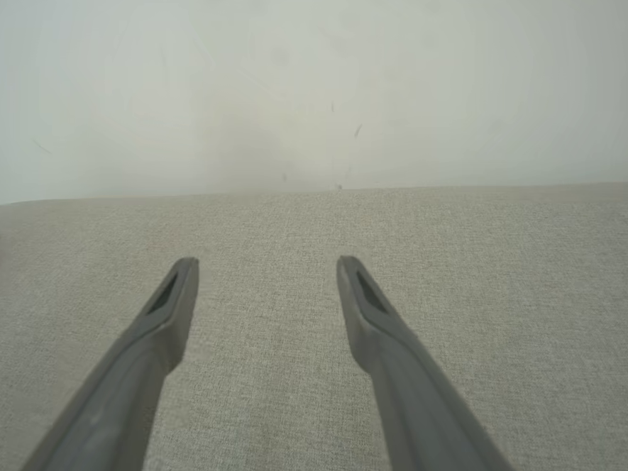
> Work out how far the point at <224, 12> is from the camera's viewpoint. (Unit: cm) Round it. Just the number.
42
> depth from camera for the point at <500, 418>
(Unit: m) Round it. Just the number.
0.19
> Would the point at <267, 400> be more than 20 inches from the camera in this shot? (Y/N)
N
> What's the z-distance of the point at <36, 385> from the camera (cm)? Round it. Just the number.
22
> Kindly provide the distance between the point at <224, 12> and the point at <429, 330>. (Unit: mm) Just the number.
430
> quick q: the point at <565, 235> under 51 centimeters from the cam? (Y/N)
Y
